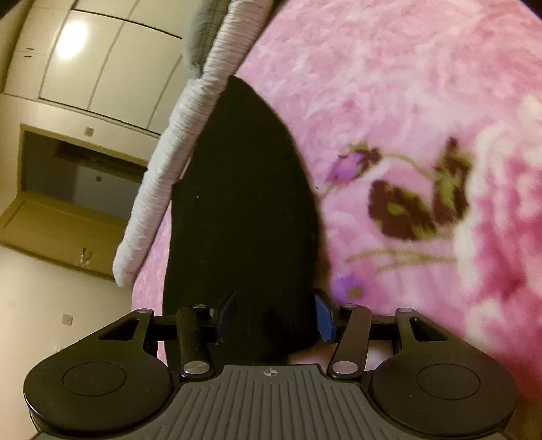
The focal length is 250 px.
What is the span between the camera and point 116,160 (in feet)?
9.91

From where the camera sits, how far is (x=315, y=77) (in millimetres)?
235

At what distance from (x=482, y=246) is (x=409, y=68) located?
12.5 centimetres

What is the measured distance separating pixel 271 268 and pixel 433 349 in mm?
126

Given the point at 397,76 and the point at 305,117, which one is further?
the point at 305,117

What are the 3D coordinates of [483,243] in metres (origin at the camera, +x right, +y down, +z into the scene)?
(0.083, 0.004, 0.072)

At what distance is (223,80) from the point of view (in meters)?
0.61

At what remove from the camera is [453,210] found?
0.09 meters

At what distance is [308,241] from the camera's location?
0.545 ft

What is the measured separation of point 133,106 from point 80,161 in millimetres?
1651

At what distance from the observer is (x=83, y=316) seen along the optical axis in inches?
61.16

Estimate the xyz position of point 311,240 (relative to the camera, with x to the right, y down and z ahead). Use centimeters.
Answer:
(2.8, 0.4, 16.5)

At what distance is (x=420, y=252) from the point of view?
97 millimetres

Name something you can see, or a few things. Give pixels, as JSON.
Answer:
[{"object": "black garment", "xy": [244, 203]}]

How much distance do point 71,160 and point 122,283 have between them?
8.677 ft

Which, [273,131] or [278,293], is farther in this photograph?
[273,131]

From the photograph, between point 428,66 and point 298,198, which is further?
point 298,198

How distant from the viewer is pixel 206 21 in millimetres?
533
